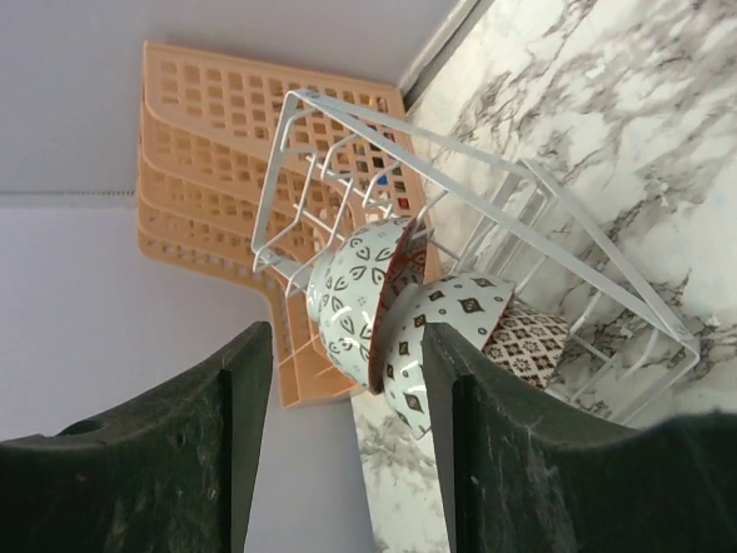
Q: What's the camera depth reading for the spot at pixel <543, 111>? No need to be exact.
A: Relative to the camera, the spot at pixel <543, 111> sits at a depth of 38 cm.
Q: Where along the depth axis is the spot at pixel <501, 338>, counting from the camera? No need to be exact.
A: Along the camera's viewing axis, the spot at pixel <501, 338> is 27 cm out.
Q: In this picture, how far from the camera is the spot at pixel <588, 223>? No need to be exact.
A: The spot at pixel <588, 223> sits 34 cm from the camera.
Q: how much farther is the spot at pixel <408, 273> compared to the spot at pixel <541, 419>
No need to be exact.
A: The depth of the spot at pixel <408, 273> exceeds that of the spot at pixel <541, 419> by 26 cm.
